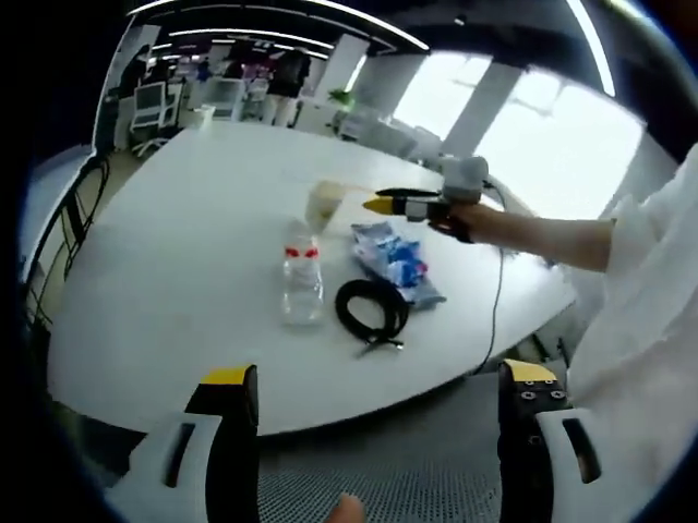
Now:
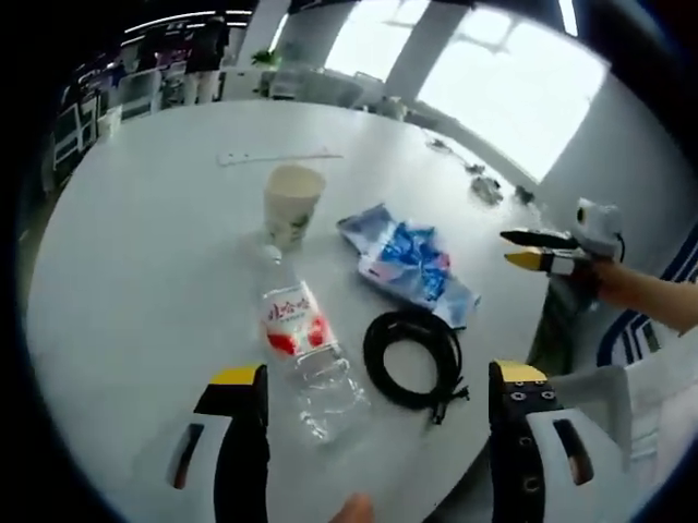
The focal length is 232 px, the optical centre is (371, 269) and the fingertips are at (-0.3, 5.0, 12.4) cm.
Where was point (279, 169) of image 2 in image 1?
[323, 182]
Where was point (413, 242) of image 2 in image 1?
[396, 244]
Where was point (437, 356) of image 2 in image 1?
[388, 315]
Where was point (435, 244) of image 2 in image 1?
[419, 255]
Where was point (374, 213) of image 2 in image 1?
[381, 227]
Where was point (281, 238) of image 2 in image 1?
[312, 222]
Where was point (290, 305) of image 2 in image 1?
[300, 250]
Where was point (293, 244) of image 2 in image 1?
[319, 228]
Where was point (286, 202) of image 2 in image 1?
[321, 200]
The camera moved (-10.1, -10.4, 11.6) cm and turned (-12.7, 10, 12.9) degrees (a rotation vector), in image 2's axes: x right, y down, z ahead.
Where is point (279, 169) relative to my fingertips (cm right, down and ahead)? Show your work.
Match in image 1: (323, 182)
Lens distortion: too large to triangulate
Depth ≈ 23.0 cm
Right of the camera ≈ -10.4 cm
Down from the camera ≈ -11.3 cm
Offset = (right, down, depth) − fingertips = (-10.4, -11.3, 23.0) − (-0.3, 5.0, 12.4) = (-10.1, -16.3, 10.6) cm
Between the fingers? no
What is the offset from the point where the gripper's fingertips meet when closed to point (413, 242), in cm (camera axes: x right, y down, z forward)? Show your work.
Match in image 1: (396, 244)
Lens distortion: small
Corrected for the turn = (396, 244) rotated by (12.7, -10, -12.9) degrees = (343, 190)
Disparity in x = 343 − 413 = -70 px
Pixels from centre = 343 − 371 = -28 px
Depth = (focal length × move right − pixels from centre × move ahead) / disparity = (232 × (-10.1) − (-28) × 11.6) / (-70) = (-2343.2 − (-324.8)) / (-70) = -2018.4 / (-70) = 28.8 cm
Right of the camera = (x − centre x) × depth / focal length = (413 − 371) × 28.8 / 232 = 5.2 cm
Down from the camera = (y − centre y) × depth / focal length = (242 − 269) × 28.8 / 232 = -3.4 cm
Offset = (right, down, depth) − fingertips = (5.2, -3.4, 28.8) − (-0.3, 5.0, 12.4) = (5.5, -8.4, 16.4) cm
Between the fingers? no
